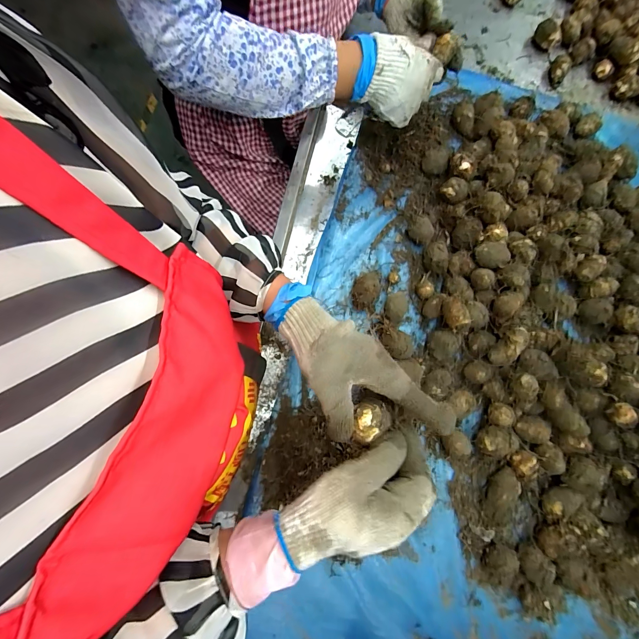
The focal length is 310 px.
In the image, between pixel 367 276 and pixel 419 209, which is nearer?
pixel 367 276

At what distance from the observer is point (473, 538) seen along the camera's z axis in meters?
0.436

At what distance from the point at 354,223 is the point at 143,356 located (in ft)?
1.342

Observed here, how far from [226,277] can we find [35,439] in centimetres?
20.0

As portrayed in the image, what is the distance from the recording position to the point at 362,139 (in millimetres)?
546

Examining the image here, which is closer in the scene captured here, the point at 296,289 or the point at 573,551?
the point at 296,289

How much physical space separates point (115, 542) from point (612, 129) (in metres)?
0.923

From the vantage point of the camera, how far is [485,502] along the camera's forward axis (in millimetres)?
435

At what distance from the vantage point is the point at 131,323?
0.623 ft

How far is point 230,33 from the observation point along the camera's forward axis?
33.0 cm

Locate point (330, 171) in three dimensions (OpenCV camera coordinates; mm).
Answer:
(19, -257, 541)

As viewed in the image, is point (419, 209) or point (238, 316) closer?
point (238, 316)

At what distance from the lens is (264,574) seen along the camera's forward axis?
0.248m

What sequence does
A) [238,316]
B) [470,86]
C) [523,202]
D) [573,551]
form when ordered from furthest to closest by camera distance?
[470,86] → [523,202] → [573,551] → [238,316]

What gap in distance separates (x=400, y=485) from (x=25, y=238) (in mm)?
293

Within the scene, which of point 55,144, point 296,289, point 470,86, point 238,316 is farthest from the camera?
point 470,86

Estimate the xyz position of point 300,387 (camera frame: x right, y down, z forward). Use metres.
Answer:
(-0.028, 0.102, 0.469)

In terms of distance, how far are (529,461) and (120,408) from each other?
19.51 inches

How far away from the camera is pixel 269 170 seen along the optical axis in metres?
0.566

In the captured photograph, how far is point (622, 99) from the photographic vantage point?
1.934 feet

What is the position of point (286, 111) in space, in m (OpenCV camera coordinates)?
(-0.042, -0.267, 0.400)

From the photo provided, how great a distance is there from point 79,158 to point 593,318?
25.40 inches

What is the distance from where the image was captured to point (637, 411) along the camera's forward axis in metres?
0.398
